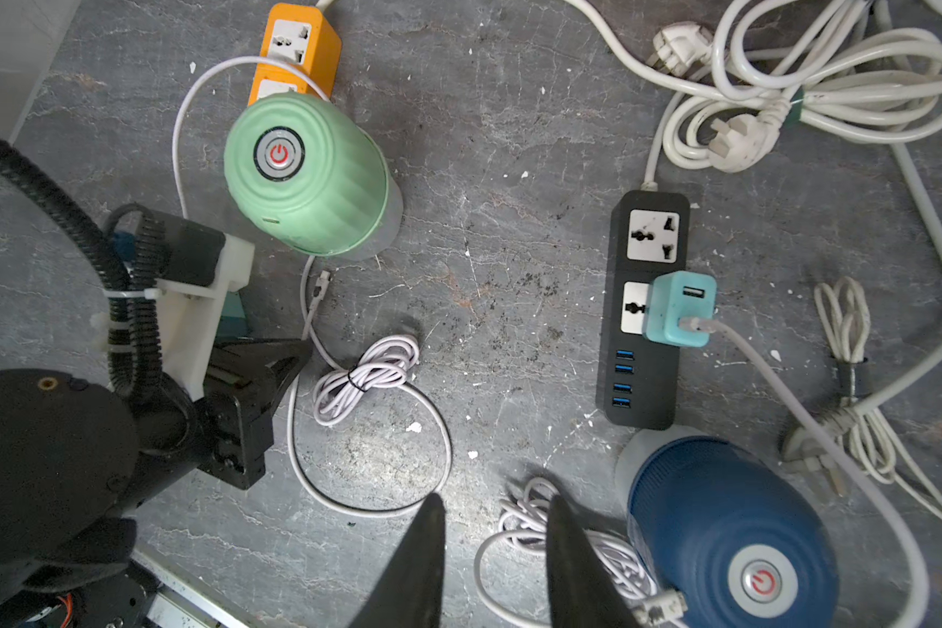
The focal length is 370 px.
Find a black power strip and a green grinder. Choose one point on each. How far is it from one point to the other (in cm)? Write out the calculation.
Black power strip: pixel (636, 392), depth ≈ 25.8 cm
Green grinder: pixel (312, 185), depth ≈ 20.1 cm
Difference across the image ≈ 23.1 cm
Depth difference = 25.8 − 20.1 = 5.7 cm
Total distance = √(difference across the image² + depth difference²) = √(23.1² + 5.7²) = 23.8 cm
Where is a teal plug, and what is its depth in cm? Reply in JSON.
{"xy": [683, 292], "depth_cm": 21.8}
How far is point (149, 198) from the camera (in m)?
0.339
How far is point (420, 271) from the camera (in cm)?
30.9
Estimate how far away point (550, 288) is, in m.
0.298
